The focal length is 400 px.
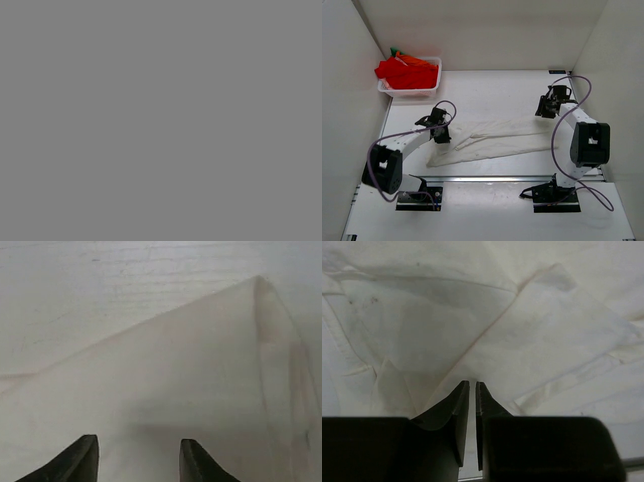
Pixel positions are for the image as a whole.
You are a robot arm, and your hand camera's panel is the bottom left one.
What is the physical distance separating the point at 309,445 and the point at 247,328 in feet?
0.21

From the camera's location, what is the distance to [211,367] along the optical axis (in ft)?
0.62

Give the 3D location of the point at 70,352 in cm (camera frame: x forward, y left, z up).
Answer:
(20.4, 4.6, 0.5)

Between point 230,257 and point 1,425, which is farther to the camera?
point 1,425

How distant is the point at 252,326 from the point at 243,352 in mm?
12

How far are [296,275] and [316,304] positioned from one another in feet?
0.05

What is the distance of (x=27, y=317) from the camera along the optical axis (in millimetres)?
207

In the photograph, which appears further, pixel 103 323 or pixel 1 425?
pixel 1 425

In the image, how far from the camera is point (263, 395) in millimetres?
185

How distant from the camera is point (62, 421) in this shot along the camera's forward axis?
0.21 m

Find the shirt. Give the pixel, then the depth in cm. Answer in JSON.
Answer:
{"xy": [164, 369], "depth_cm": 19.4}

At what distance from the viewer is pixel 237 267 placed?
0.18 metres

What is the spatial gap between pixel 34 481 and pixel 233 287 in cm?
12.3

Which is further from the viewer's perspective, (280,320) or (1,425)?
(1,425)

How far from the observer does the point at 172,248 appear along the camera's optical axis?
0.18m

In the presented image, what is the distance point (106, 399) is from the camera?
0.673ft

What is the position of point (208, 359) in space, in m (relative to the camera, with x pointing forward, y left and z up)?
(0.188, -0.023, 0.000)

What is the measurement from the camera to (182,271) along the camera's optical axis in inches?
7.22
